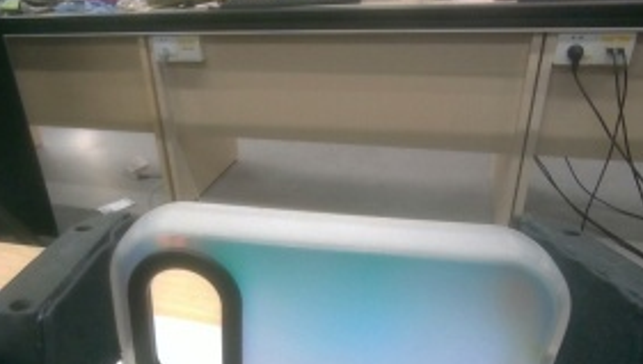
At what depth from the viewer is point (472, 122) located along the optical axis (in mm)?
1560

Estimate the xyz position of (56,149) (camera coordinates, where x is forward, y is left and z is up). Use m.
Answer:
(2.547, 1.423, 0.174)

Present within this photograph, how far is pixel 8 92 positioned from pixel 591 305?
1.533 metres

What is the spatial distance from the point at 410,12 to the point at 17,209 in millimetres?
1265

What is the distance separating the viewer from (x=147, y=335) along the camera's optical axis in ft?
0.263

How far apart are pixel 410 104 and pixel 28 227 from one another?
49.23 inches

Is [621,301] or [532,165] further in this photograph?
[532,165]

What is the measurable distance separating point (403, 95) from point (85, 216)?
127.8cm

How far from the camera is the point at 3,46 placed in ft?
4.066

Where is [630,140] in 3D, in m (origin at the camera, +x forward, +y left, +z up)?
(1.454, -0.841, 0.110)

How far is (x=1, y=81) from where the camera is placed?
1.278 m

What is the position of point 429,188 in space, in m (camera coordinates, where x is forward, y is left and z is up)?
(2.080, -0.431, -0.031)

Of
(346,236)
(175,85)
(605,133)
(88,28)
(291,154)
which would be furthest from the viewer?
(291,154)

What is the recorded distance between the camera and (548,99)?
1.464 m

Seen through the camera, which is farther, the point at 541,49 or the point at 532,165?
the point at 532,165

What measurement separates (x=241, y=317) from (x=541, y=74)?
4.979 ft

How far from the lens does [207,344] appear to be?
36.8 cm

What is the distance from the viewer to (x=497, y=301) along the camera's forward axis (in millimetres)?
76

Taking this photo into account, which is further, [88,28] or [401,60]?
[401,60]

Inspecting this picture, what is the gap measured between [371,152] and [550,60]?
111.2 centimetres

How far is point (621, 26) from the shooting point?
1095mm

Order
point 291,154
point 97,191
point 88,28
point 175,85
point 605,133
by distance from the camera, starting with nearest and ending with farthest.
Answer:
point 88,28
point 605,133
point 175,85
point 97,191
point 291,154

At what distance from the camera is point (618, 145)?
56.61 inches
